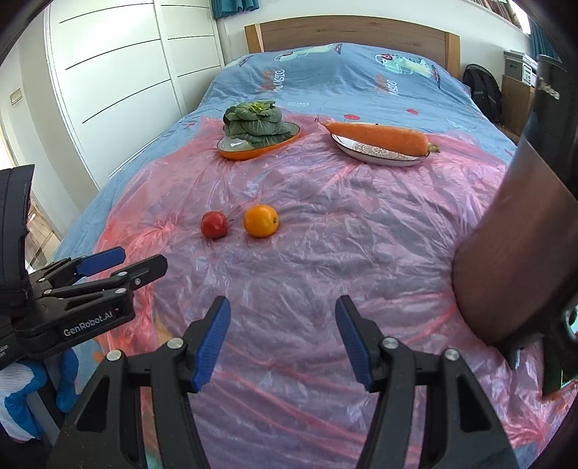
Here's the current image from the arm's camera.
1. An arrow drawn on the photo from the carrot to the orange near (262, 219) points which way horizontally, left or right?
left
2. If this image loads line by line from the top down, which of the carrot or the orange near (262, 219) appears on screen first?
the carrot
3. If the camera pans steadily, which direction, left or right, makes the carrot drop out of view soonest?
left
